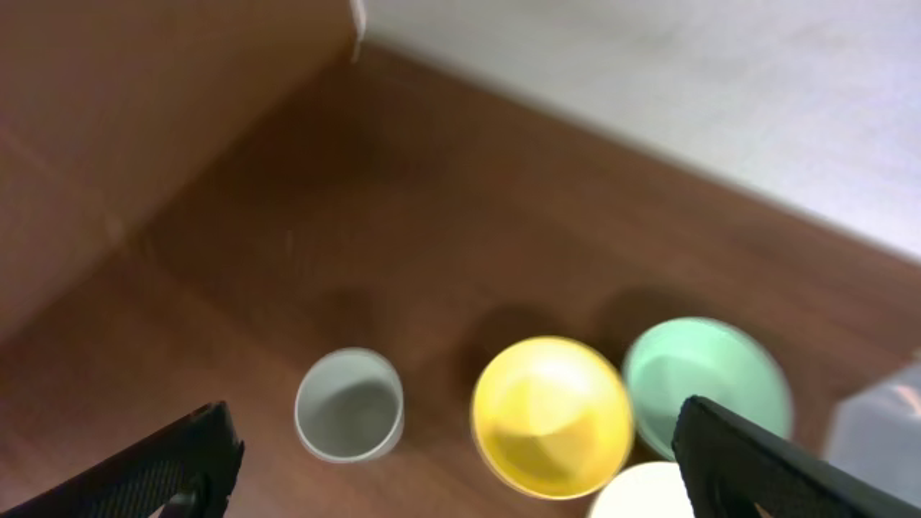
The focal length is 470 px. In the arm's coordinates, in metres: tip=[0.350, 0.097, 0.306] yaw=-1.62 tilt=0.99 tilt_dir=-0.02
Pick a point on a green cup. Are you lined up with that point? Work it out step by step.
Green cup: at (695, 357)
Where the gripper would land if lowered straight down: (471, 504)
Error right in the picture ≈ 0.199 m
Error up in the picture ≈ 0.117 m
Picture right, in the arm's axes = (cos(yaw), sin(yaw)) = (cos(-1.62), sin(-1.62)) = (-0.049, -0.999)
Picture up, in the arm's axes = (-sin(yaw), cos(yaw)) = (0.999, -0.049)
Move = error right · picture right + error up · picture up = 0.199 · (-0.049, -0.999) + 0.117 · (0.999, -0.049) = (0.107, -0.205) m
Target = tip + move = (0.350, 0.097) + (0.107, -0.205) = (0.457, -0.108) m
Length of the move = √(0.107² + (-0.205)²) = 0.231 m
Lined up (within 0.02 m)? 0.231 ≥ 0.02, so no
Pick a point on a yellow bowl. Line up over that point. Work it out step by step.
Yellow bowl: at (551, 416)
Where the gripper would land if lowered straight down: (471, 504)
Error right in the picture ≈ 0.068 m
Error up in the picture ≈ 0.066 m
Picture right, in the arm's axes = (cos(yaw), sin(yaw)) = (cos(-1.62), sin(-1.62)) = (-0.049, -0.999)
Picture up, in the arm's axes = (-sin(yaw), cos(yaw)) = (0.999, -0.049)
Move = error right · picture right + error up · picture up = 0.068 · (-0.049, -0.999) + 0.066 · (0.999, -0.049) = (0.063, -0.071) m
Target = tip + move = (0.350, 0.097) + (0.063, -0.071) = (0.413, 0.026) m
Length of the move = √(0.063² + (-0.071)²) = 0.095 m
Lined up already (within 0.02 m)? 0.095 ≥ 0.02, so no
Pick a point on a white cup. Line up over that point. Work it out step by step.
White cup: at (350, 393)
Where the gripper would land if lowered straight down: (471, 504)
Error right in the picture ≈ -0.103 m
Error up in the picture ≈ 0.082 m
Picture right, in the arm's axes = (cos(yaw), sin(yaw)) = (cos(-1.62), sin(-1.62)) = (-0.049, -0.999)
Picture up, in the arm's axes = (-sin(yaw), cos(yaw)) = (0.999, -0.049)
Move = error right · picture right + error up · picture up = -0.103 · (-0.049, -0.999) + 0.082 · (0.999, -0.049) = (0.087, 0.099) m
Target = tip + move = (0.350, 0.097) + (0.087, 0.099) = (0.437, 0.196) m
Length of the move = √(0.087² + 0.099²) = 0.132 m
Lined up already (within 0.02 m)? 0.132 ≥ 0.02, so no
